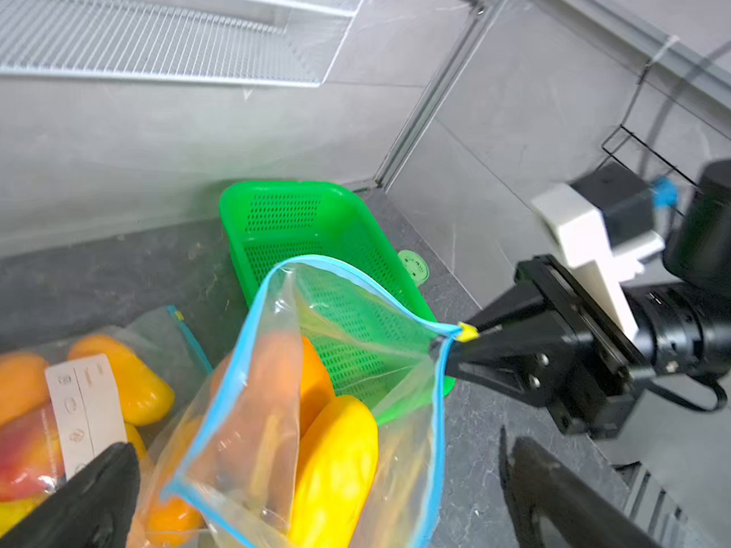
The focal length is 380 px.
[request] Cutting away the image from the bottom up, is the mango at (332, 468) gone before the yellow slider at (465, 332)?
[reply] yes
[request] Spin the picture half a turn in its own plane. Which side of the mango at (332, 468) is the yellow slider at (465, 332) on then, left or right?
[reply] left
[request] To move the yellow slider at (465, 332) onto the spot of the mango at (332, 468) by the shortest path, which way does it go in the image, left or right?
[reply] left
